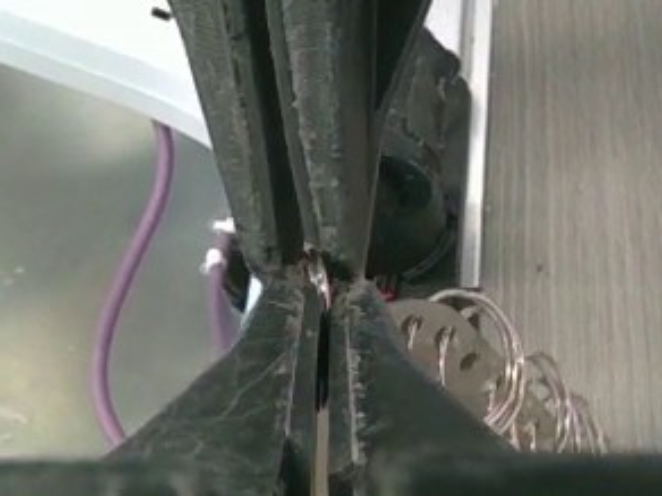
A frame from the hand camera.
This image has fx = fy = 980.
Query: What's the z-distance of point (447, 225) from the camera in millimeters? Digits only.
Result: 495
Query: Any idea how far point (316, 214) is from point (429, 227) in millimeters? Digits only.
Result: 329
Query: distance camera point (651, 245)
(Unit: millimeters) Digits only.
Result: 478
Query: How far into the scene is point (604, 14), counting from the camera in millimeters? Digits only.
Result: 551
Query: depth of point (316, 214)
(Unit: millimeters) Digits only.
Result: 141
